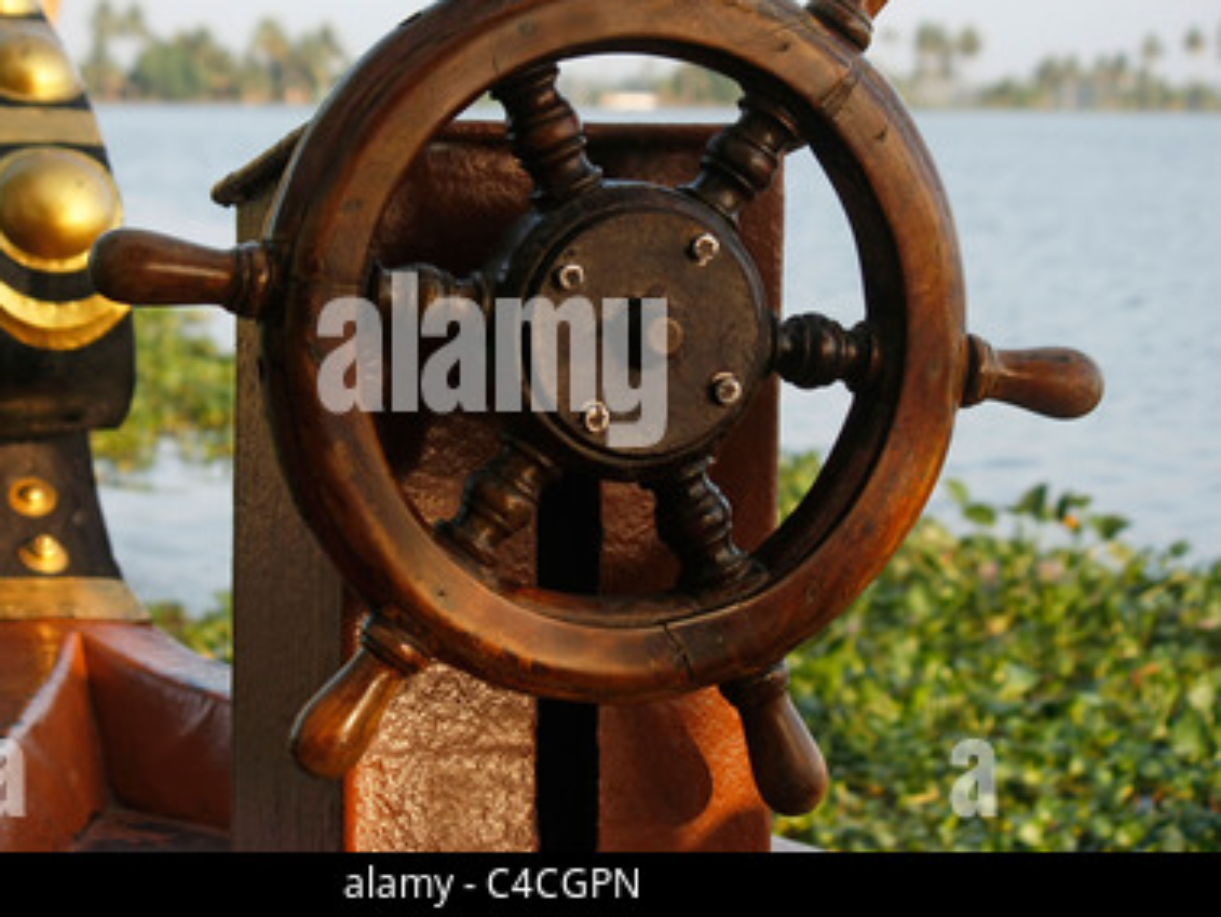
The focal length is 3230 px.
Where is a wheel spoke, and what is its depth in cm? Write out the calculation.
Location: (548, 137)
Opposite edges: (523, 72), (571, 199)
Size in the image = √((571 - 523)² + (199 - 72)²) = 136 px
Physical size ≈ 7.7 cm
Distance from the camera = focal length · physical size / size in the image = 3230 · 7.7 / 136 = 182.9 cm
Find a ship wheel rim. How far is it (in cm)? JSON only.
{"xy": [869, 432], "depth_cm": 187.9}
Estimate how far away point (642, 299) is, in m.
1.822
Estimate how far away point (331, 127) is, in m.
1.810
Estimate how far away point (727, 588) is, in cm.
185.4
